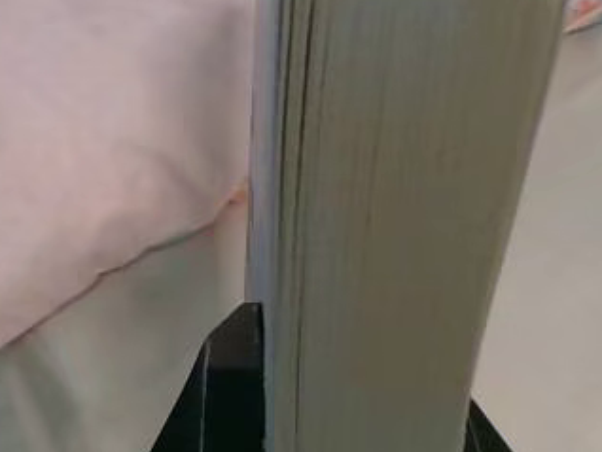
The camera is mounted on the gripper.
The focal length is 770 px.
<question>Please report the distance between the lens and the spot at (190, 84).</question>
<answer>approximately 0.364 m</answer>
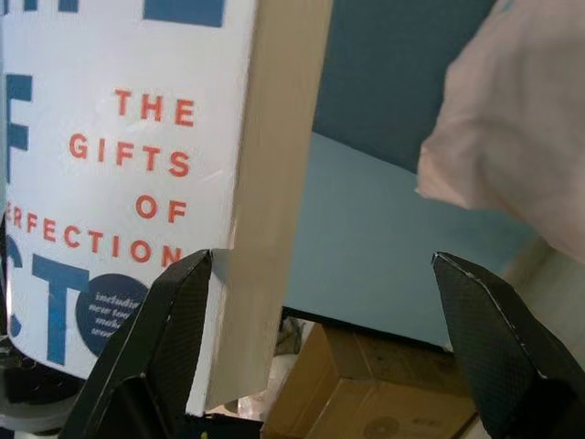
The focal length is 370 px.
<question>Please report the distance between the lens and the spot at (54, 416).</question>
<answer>approximately 0.162 m</answer>
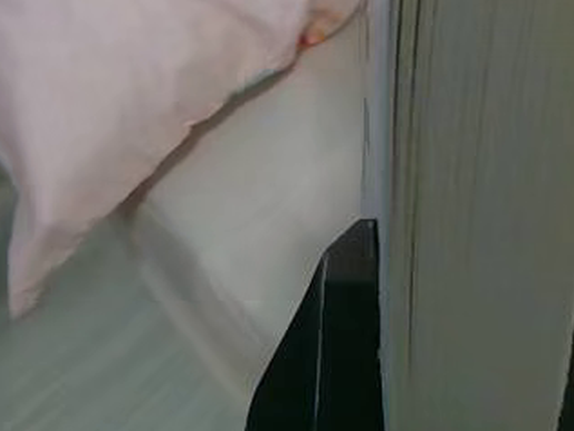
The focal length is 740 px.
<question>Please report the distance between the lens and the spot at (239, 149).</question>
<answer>approximately 0.398 m</answer>
